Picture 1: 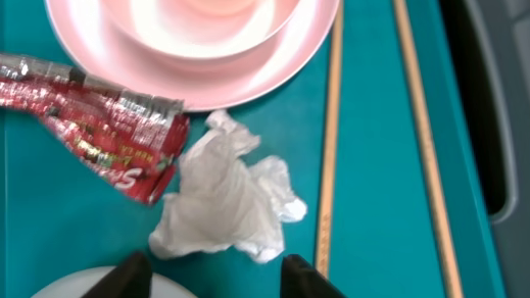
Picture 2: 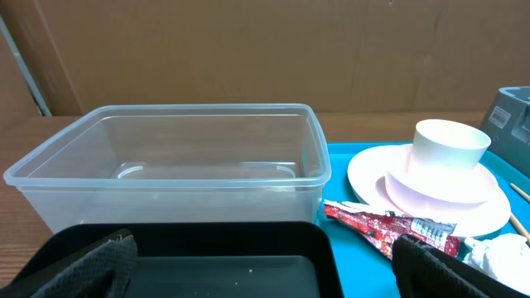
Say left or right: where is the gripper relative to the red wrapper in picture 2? left
